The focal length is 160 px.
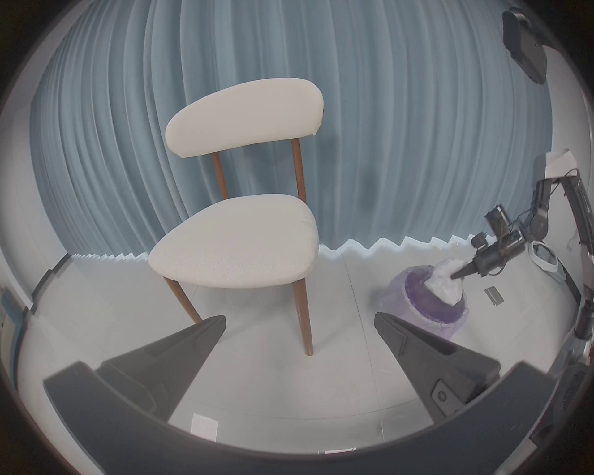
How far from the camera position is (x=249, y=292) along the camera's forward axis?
0.712m

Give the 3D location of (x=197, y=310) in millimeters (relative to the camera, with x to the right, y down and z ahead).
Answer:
(-455, 330, 626)

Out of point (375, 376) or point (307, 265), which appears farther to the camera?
point (375, 376)

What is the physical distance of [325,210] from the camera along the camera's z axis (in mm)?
750

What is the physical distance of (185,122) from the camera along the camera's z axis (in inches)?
13.47

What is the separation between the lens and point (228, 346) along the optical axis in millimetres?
496

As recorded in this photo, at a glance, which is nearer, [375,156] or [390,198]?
[375,156]

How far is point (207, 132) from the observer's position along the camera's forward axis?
0.378 meters

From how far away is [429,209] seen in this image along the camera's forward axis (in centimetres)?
72.8

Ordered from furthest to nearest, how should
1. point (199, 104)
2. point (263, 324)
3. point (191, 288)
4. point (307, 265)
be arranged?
point (191, 288) > point (263, 324) > point (199, 104) > point (307, 265)

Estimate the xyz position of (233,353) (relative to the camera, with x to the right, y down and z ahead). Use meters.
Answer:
(-0.226, 0.411, 0.475)

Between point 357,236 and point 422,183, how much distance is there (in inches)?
17.40

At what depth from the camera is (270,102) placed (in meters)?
0.336

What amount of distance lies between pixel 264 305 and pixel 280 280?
0.477 metres

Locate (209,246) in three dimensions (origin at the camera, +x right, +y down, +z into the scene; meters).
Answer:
(-0.175, 0.016, 0.298)

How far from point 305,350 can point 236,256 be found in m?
0.385

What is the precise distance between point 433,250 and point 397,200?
432 mm

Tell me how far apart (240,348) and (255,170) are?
69.3 centimetres

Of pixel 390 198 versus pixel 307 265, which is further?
pixel 390 198

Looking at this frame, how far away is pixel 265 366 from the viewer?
44.1 centimetres

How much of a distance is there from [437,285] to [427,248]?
0.676 m

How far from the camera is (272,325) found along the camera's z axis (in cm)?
56.5

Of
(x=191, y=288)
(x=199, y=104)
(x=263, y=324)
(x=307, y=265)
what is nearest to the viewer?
(x=307, y=265)
